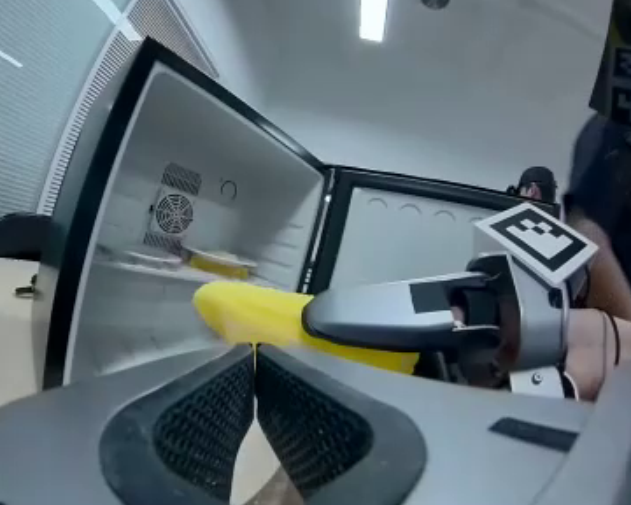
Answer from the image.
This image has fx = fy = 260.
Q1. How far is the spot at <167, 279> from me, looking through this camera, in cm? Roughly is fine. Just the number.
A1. 48

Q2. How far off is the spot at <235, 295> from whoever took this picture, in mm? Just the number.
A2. 173

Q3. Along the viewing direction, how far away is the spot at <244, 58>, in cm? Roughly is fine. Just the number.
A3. 217

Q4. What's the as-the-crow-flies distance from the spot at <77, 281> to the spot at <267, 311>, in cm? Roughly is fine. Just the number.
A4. 20

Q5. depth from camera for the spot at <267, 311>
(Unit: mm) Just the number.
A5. 164

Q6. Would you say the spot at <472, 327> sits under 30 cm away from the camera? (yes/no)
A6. Yes.

